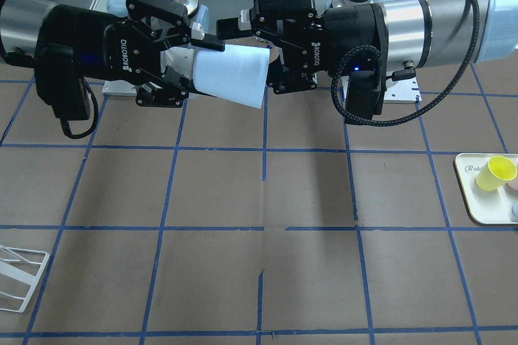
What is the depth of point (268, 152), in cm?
96.3
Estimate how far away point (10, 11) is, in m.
0.345
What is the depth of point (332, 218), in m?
0.874
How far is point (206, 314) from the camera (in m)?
0.745
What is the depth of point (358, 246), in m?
0.839
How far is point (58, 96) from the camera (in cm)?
34.2
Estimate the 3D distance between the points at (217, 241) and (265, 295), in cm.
17.3
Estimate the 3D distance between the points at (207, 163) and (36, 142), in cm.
48.0
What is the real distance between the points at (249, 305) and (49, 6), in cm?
63.7
